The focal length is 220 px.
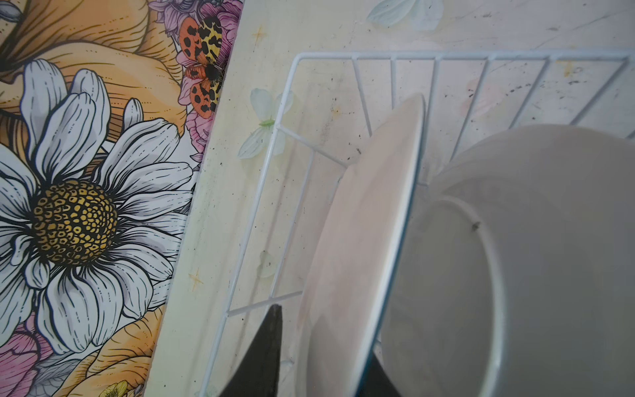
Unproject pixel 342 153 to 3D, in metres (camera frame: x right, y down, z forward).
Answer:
(0.040, -0.043, 0.269)

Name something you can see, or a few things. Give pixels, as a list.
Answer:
- rearmost plate (371, 223)

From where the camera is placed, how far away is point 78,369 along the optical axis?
308mm

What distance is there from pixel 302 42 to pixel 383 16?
0.365ft

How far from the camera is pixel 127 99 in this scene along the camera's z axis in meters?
0.292

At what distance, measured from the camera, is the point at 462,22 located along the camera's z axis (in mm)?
225

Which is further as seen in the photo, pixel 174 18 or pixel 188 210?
pixel 188 210

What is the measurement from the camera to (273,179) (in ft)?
1.016

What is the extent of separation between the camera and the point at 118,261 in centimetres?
32.2

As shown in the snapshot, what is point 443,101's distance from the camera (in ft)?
0.737

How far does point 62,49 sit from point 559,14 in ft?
1.559

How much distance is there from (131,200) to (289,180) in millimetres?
231

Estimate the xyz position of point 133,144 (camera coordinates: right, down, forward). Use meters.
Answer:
(-0.243, -0.060, 0.307)

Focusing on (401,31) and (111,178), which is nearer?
(401,31)

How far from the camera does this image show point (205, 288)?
0.338m

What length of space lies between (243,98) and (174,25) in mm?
128

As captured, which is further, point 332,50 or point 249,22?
point 249,22

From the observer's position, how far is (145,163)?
0.326m
